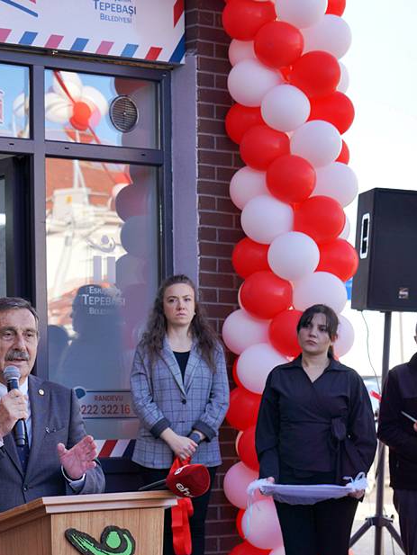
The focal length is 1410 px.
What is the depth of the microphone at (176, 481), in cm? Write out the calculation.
Edges: (139, 490), (213, 473)
Actual size across the line of sight ~ 23.0 cm
Size in pixels = sqrt((213 - 139)**2 + (490 - 473)**2) = 76 px
Distance from the camera = focal length * actual size / size in pixels = 1410 * 23.0 / 76 = 426.7 cm
